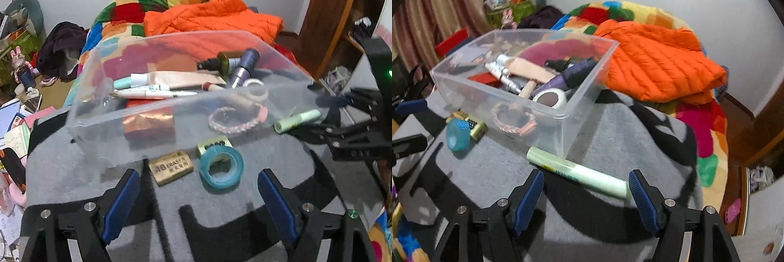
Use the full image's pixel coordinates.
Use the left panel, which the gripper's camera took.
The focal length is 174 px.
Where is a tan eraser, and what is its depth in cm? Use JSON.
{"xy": [171, 166], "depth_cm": 16.3}
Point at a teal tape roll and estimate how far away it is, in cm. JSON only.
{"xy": [221, 168], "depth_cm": 17.5}
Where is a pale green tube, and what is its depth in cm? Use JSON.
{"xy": [298, 121], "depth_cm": 21.1}
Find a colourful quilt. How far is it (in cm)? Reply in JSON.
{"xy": [131, 7], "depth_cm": 59.9}
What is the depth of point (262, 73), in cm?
26.2
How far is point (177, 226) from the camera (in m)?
0.133
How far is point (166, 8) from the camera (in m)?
0.674
